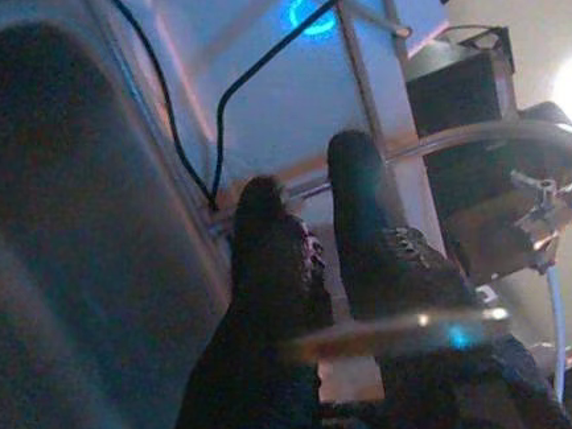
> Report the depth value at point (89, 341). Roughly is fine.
19 inches
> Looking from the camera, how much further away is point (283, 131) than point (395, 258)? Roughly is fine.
18 inches
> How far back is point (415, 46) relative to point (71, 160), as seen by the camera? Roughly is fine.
3 inches
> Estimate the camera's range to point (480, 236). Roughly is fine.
23 inches
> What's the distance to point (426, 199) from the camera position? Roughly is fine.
23 inches
